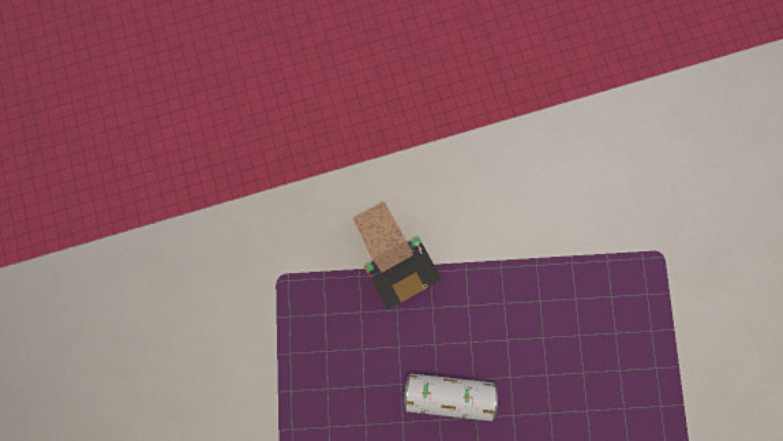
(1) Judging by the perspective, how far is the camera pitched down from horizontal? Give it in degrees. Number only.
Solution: 80
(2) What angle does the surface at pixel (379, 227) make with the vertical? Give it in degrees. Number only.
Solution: 62
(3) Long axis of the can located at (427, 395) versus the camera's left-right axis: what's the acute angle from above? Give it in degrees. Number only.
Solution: 7
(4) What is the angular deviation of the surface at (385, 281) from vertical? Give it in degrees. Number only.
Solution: 90
